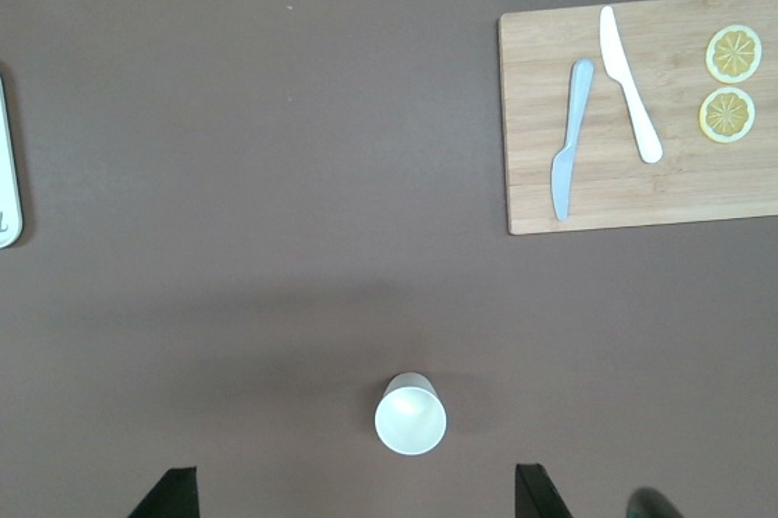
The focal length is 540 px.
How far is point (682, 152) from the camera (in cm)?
59.9
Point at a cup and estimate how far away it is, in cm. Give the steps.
Location: (411, 418)
Edge pixels: (381, 399), (444, 431)
Apparent span = √((444 − 381)² + (431 − 399)²) = 71 px
True span ≈ 7.6 cm
Distance = focal length × true span / apparent span = 540 × 7.6 / 71 = 57.8 cm
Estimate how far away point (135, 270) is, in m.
0.65
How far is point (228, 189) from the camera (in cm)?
62.7
